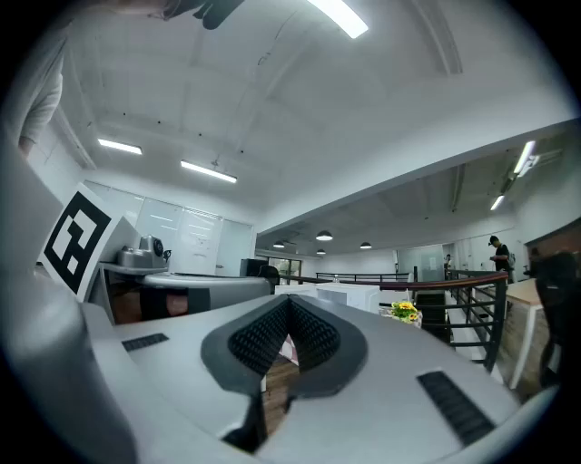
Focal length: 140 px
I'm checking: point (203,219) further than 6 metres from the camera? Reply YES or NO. NO
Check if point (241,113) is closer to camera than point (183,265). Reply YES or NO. YES
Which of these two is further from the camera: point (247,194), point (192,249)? point (247,194)
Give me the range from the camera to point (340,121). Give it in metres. 2.06 metres
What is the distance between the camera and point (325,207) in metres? 2.23 metres
